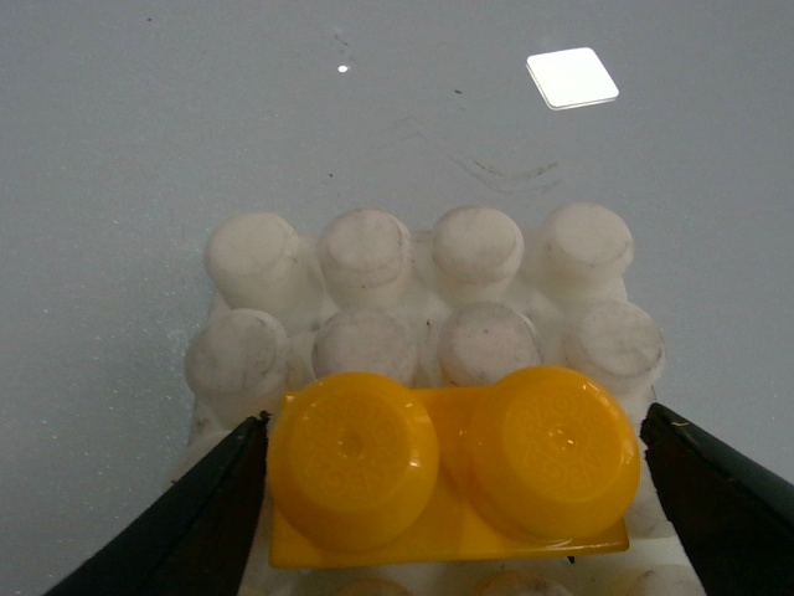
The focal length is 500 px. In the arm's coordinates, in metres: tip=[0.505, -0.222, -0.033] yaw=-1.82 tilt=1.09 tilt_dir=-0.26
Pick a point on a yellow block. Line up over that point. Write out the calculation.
Yellow block: pixel (449, 466)
Going straight down, the gripper lands at: (440, 410)
Error right in the image ≈ 0.000 m
Error up in the image ≈ -0.013 m
Image right, in the arm's axes = (cos(yaw), sin(yaw)) = (cos(-1.82), sin(-1.82)) = (-0.247, -0.969)
Image up, in the arm's axes = (-sin(yaw), cos(yaw)) = (0.969, -0.247)
Move = error right × image right + error up × image up = 0.000 × (-0.247, -0.969) + (-0.013) × (0.969, -0.247) = (-0.013, 0.003) m
New position = tip + move = (0.505, -0.222) + (-0.013, 0.003) = (0.492, -0.219) m
Distance to move = √((-0.013)² + 0.003²) = 0.013 m
Lined up already (within 0.02 m)? 0.013 < 0.02, so yes
